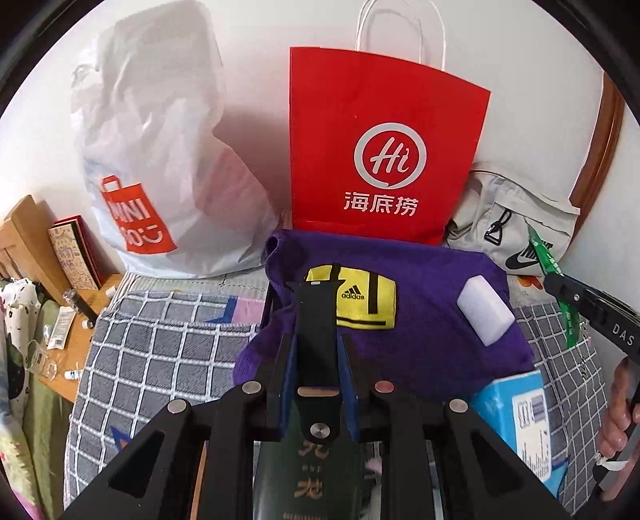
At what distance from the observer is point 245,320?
0.28 m

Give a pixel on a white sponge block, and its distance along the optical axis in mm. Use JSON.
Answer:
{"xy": [483, 314], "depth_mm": 264}

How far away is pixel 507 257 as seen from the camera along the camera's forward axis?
1.071ft

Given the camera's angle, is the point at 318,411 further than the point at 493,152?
No

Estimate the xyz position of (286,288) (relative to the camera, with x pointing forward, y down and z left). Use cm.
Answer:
(27.6, 1.1, 3.3)

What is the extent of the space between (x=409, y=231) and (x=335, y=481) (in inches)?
12.22

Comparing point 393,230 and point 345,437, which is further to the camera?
point 393,230

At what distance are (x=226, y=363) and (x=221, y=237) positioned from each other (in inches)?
5.40

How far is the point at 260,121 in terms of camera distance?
0.992ft

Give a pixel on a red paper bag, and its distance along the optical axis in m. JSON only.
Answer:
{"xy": [383, 144], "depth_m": 0.235}

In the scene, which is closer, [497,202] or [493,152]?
[497,202]

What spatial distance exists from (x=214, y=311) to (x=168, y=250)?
0.09 m

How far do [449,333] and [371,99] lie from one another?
0.938 ft

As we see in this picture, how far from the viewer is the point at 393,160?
0.25 m

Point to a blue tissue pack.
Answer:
(523, 424)

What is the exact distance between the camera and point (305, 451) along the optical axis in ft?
0.47

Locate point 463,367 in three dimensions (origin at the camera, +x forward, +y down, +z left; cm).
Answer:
(24.3, 10.6, -17.7)

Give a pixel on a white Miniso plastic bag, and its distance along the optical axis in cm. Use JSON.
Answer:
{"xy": [160, 160], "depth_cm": 15.9}

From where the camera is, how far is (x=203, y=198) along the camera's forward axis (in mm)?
201

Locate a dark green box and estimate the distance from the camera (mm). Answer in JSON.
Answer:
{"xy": [312, 472], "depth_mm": 133}

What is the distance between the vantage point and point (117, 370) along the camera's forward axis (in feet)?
0.69

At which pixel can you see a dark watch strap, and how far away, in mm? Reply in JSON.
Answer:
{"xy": [316, 320], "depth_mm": 123}

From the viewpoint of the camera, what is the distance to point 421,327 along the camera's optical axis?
0.28 m
